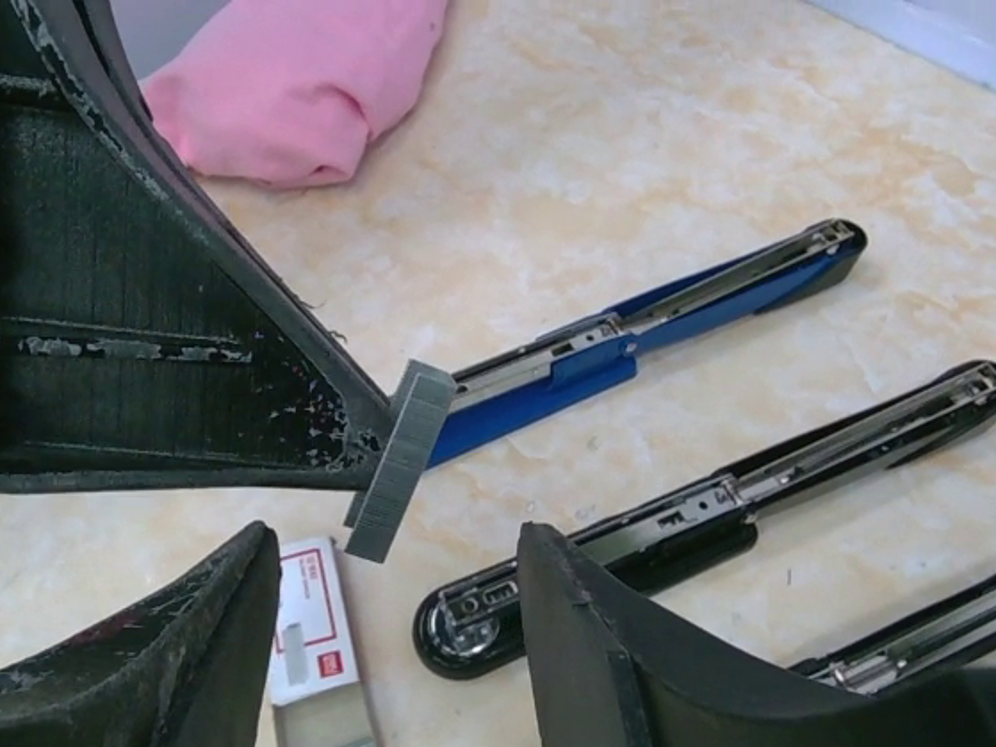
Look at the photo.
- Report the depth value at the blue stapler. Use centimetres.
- I'd estimate 37.9 cm.
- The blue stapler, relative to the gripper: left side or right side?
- Right, judging by the image.
